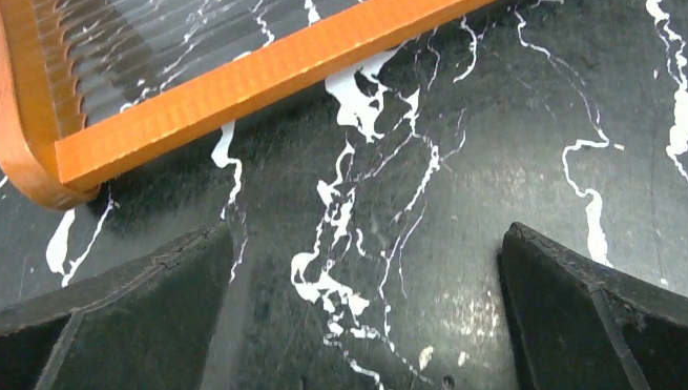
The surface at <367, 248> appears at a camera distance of 6.4 inches.
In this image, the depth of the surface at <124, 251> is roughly 7.0 inches.
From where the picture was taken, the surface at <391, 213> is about 6.5 inches away.
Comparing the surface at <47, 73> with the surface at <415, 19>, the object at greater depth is the surface at <47, 73>.
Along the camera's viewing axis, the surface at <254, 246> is 6.7 inches out.
